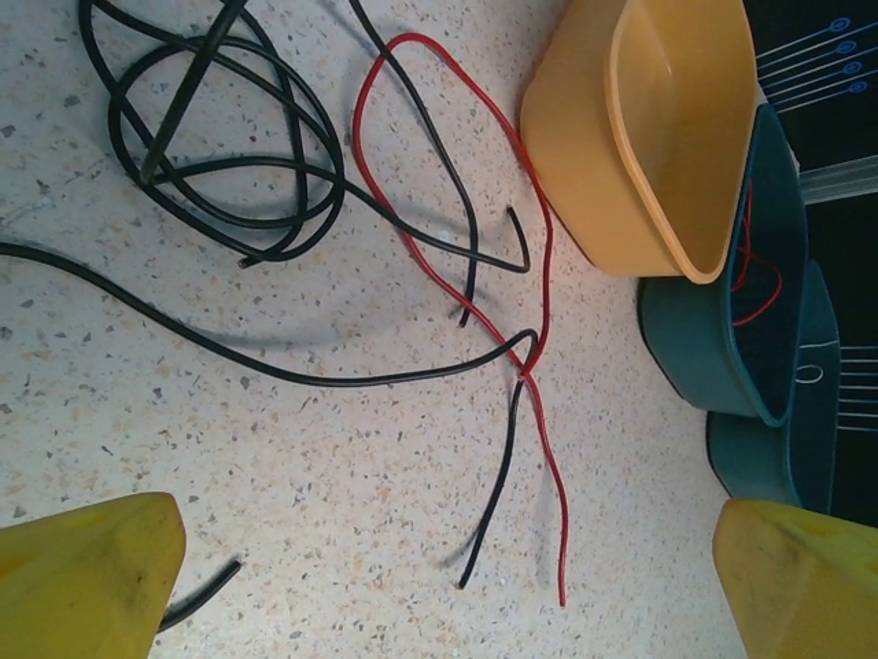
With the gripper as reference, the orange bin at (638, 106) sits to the right.
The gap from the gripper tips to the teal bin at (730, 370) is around 12.7 in.
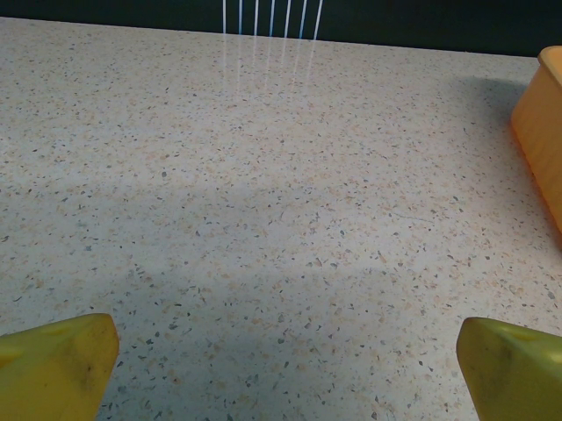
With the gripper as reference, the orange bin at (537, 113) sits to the right.
